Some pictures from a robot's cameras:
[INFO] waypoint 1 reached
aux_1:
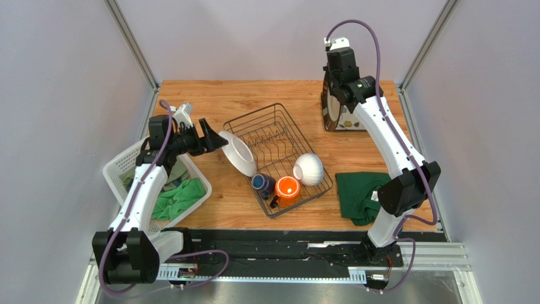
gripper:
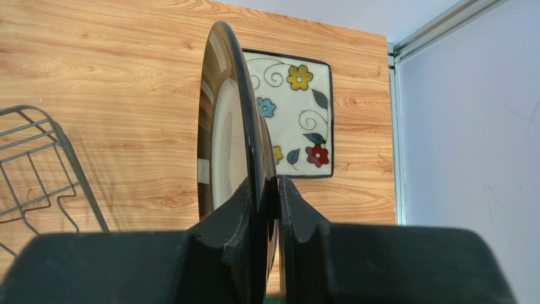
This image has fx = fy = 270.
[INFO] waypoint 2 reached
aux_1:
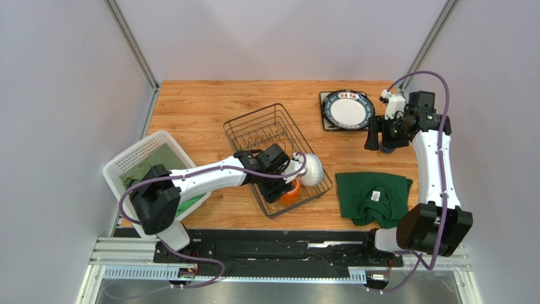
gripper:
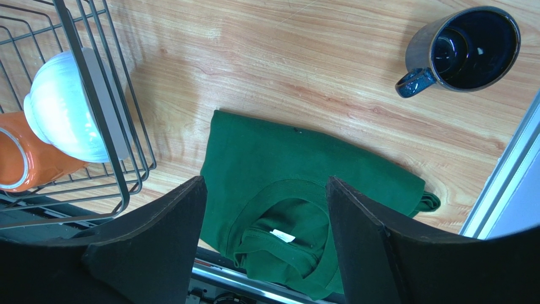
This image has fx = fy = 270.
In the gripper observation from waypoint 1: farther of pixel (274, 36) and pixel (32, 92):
Pixel (274, 36).
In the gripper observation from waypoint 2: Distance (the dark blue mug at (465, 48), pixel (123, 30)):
37.9 cm.
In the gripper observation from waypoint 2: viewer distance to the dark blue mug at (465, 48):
26.2 cm.
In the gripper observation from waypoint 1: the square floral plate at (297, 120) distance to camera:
47.6 cm.
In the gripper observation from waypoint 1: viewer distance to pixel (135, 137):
40.7 cm.
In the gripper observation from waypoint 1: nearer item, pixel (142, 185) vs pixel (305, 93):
Pixel (142, 185).
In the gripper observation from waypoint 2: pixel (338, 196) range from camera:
12.1 cm.
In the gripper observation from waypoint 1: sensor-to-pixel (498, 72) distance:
42.2 cm.
